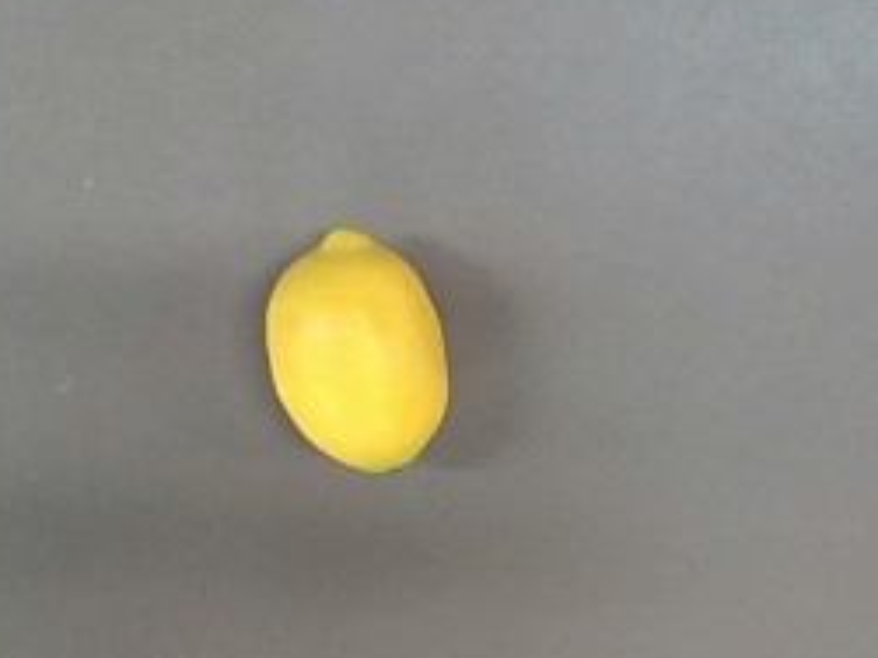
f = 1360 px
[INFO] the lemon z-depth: 19 inches
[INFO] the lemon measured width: 3 inches
